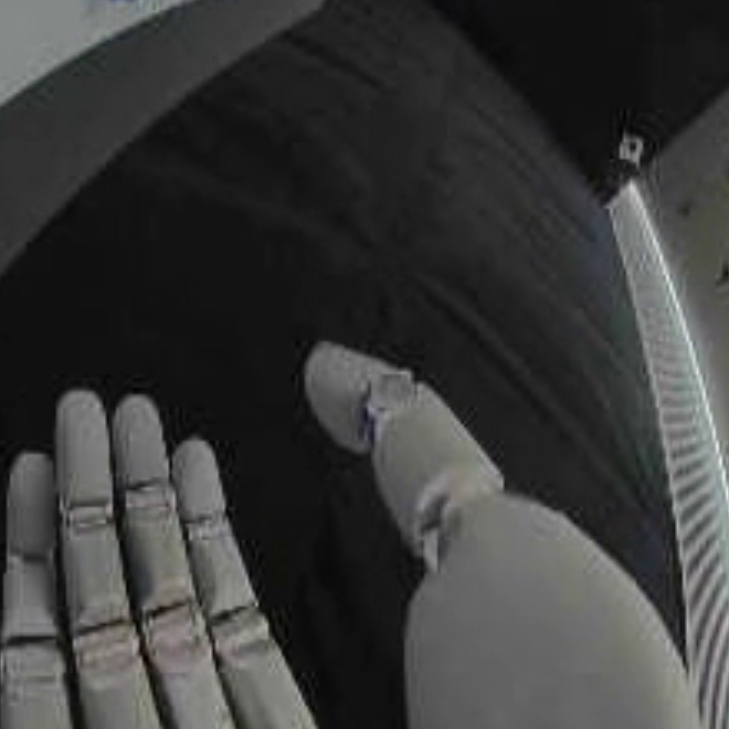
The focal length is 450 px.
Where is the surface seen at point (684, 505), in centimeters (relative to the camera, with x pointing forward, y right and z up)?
(168.4, 144.2, -41.7)

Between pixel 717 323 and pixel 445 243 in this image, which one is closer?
pixel 445 243

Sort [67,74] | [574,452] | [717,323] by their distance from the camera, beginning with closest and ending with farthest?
[67,74], [574,452], [717,323]

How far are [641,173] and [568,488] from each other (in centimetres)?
299.1

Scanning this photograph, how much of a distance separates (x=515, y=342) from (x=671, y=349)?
145.6 centimetres

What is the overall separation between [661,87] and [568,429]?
2705 mm

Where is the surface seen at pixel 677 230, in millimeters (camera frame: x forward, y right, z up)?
(2574, 2027, 809)

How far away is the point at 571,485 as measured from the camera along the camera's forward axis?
1259mm

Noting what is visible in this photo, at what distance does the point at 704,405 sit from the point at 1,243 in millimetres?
2457

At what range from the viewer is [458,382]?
3.747ft

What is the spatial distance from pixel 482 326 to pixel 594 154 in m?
2.769

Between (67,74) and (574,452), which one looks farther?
(574,452)

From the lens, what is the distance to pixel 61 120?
235mm

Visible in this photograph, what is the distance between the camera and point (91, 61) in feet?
0.763

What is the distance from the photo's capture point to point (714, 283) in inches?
82.59

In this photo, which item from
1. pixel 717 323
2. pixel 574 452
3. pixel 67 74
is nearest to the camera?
pixel 67 74

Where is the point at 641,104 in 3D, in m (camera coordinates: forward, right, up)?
(2.883, 2.008, 1.638)

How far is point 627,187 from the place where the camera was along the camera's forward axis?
10.854ft

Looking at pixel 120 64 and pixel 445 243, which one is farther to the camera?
pixel 445 243

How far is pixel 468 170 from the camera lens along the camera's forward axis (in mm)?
1831

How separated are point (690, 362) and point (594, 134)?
183.3 cm

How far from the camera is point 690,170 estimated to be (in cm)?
264.1

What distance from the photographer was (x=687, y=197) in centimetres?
258.4
